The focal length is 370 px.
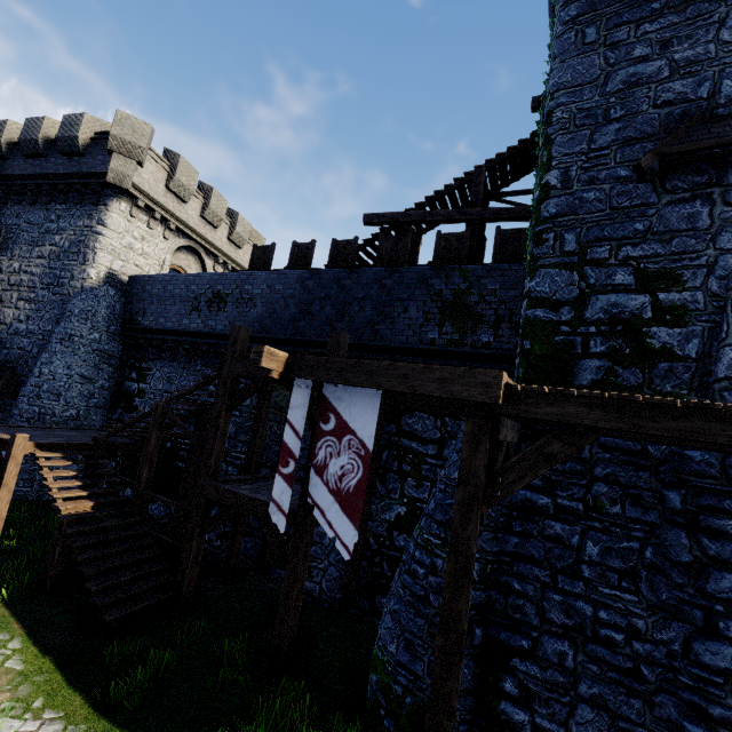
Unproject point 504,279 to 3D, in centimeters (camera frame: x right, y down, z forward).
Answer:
(382, -237, 1005)

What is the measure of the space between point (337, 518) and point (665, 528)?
498cm

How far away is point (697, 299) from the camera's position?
6270mm

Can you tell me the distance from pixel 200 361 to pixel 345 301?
22.6 feet

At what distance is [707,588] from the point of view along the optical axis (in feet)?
16.5

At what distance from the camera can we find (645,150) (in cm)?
713

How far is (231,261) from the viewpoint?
23922mm

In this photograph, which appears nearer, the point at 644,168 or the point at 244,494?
the point at 644,168

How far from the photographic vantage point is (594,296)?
705 cm

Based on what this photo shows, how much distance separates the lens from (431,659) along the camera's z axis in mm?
5781

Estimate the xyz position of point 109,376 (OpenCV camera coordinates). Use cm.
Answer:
(-1161, 49, 1655)

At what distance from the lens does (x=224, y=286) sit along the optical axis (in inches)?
576

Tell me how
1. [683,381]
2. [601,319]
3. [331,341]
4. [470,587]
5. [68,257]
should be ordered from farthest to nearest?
[68,257] > [331,341] > [601,319] > [683,381] > [470,587]

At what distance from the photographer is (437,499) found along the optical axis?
6953mm

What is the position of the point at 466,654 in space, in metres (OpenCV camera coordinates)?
(1.57, 4.52, 5.73)

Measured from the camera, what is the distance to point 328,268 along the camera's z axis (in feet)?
45.3

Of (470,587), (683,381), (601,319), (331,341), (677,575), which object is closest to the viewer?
(470,587)

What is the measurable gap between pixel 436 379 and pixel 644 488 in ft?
12.9

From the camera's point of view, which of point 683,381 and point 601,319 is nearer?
point 683,381

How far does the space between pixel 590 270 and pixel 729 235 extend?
2.04m

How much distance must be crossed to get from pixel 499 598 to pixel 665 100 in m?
9.78

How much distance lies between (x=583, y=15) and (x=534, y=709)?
44.5 ft

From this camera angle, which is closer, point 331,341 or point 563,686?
point 563,686
